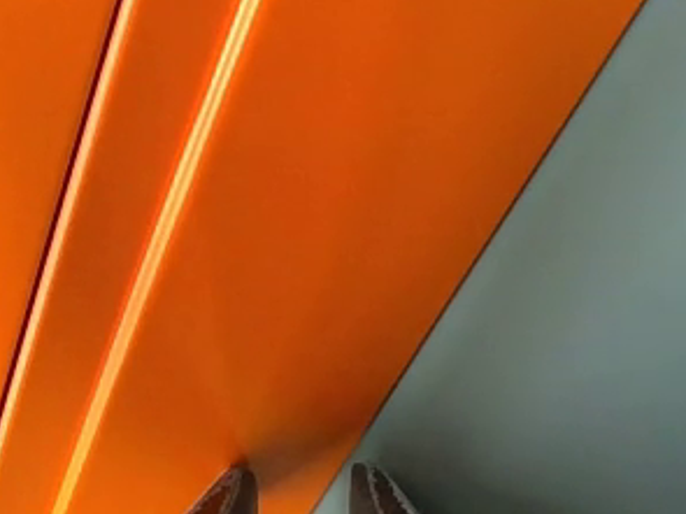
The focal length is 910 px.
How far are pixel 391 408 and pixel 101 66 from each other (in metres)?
0.070

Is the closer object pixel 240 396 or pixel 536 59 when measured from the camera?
pixel 536 59

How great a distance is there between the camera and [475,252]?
130 mm

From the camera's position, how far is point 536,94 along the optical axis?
4.54 inches

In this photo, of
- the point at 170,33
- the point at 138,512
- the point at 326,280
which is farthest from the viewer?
the point at 138,512

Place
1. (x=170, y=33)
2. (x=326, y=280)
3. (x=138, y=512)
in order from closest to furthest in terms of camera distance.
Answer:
(x=170, y=33)
(x=326, y=280)
(x=138, y=512)

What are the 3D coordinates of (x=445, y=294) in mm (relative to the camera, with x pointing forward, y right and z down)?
(133, 15, 6)

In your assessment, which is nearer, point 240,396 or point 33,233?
point 33,233

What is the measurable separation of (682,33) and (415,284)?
0.047 metres

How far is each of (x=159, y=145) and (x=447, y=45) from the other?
3.6 cm

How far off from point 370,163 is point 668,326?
4.0 centimetres

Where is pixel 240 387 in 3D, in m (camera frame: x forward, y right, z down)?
(0.134, -0.015, 0.019)

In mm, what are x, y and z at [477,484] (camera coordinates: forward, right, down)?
(127, 19, 32)

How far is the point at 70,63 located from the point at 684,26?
0.226 ft

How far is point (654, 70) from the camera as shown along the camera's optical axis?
0.109 meters

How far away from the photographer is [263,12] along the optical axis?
101mm

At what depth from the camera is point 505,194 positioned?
0.124 meters

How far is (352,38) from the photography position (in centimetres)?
10.5

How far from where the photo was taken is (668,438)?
0.337ft

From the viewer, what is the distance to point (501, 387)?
12.5 cm

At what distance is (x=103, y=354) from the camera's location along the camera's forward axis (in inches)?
4.99

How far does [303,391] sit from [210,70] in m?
0.054

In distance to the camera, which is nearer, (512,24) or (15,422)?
(512,24)
